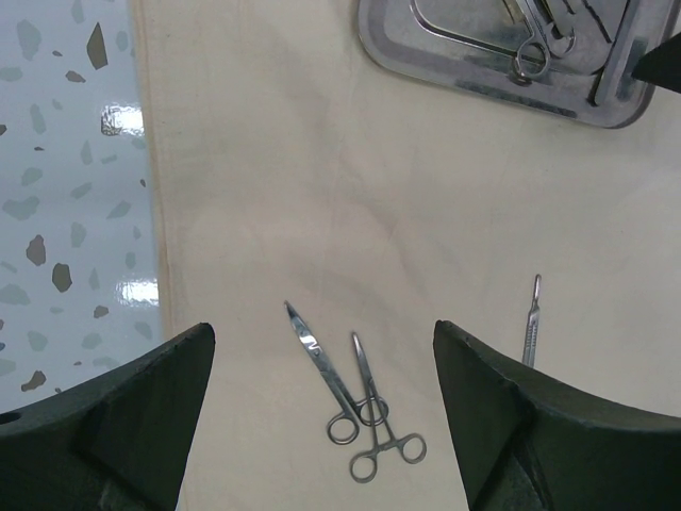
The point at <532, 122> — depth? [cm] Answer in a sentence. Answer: The point at <532, 122> appears at a camera distance of 32.3 cm.
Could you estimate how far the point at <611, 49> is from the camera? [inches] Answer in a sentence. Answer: The point at <611, 49> sits 12.6 in from the camera.
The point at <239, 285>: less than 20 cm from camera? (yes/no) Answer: No
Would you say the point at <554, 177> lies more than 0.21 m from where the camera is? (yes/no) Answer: Yes
